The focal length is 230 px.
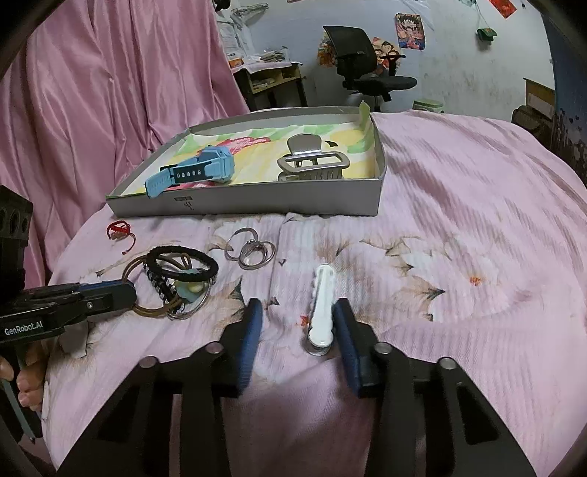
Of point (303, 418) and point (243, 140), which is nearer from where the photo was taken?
point (303, 418)

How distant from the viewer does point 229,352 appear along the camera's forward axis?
0.08 metres

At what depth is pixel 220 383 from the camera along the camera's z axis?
0.06 m

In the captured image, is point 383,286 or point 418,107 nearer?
point 383,286

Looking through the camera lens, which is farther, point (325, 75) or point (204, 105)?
point (325, 75)

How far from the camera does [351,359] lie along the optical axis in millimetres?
74

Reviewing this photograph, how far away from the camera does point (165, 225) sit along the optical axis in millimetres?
211

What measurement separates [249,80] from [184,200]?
3.190 feet

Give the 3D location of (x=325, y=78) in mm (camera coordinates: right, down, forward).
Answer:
(282, -1437, 1656)

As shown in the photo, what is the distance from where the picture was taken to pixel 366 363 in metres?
0.07

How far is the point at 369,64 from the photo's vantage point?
52.36 inches

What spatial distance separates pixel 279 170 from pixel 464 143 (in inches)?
11.22

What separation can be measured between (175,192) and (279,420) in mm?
206

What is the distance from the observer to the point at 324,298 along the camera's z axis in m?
0.12

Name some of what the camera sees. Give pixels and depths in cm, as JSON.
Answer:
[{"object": "blue watch", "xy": [198, 171], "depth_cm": 21.6}, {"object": "shallow grey box", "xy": [256, 200], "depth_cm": 19.0}, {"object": "pink bed", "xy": [461, 256], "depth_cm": 12.7}, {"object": "white hair clip", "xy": [322, 304], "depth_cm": 11.6}]

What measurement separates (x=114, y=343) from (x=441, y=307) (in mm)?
209

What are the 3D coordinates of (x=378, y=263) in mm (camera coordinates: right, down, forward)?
(54, 15, 136)

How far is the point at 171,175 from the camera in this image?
212mm
